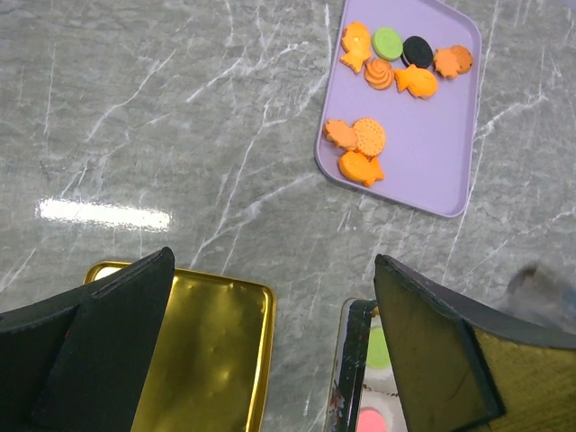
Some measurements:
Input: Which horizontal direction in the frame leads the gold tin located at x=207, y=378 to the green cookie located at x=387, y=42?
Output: right
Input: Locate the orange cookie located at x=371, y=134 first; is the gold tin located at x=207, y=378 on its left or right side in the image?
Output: left
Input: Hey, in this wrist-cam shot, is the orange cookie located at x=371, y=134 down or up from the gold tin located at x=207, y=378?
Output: up
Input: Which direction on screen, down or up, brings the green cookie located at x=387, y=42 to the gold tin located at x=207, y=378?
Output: down
